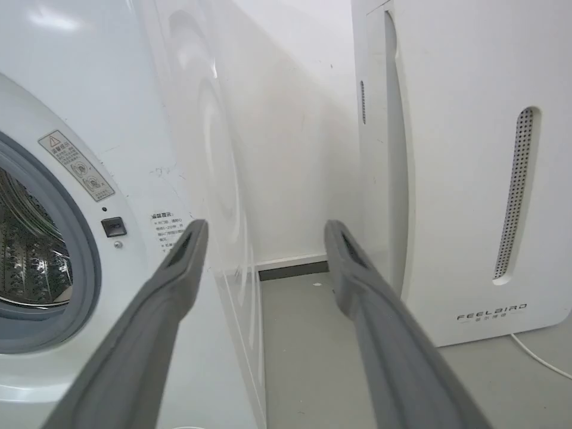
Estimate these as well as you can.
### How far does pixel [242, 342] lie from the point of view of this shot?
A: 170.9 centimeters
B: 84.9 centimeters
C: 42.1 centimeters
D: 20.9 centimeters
C

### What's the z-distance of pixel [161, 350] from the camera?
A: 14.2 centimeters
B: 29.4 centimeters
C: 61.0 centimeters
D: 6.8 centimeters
D

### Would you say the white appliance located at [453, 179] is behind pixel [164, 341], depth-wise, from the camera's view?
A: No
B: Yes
B

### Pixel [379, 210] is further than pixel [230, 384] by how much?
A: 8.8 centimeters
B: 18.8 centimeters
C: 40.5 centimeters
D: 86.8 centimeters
B

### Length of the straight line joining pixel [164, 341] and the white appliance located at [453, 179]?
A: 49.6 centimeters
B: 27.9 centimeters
A

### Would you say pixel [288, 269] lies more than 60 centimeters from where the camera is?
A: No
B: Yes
B

